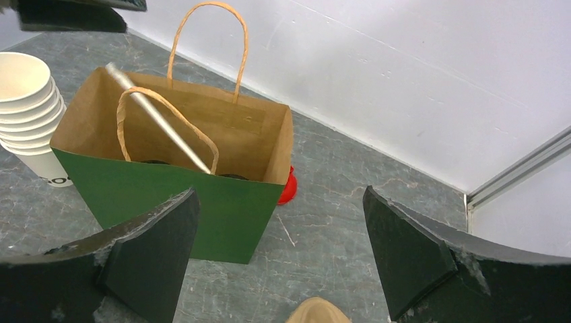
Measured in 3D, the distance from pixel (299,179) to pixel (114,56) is 55.0 cm.
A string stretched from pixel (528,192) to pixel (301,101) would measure 53.0 cm.
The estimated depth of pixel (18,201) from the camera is 46.3 cm.
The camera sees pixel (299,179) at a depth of 62.3 cm.
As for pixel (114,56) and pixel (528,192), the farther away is pixel (114,56).
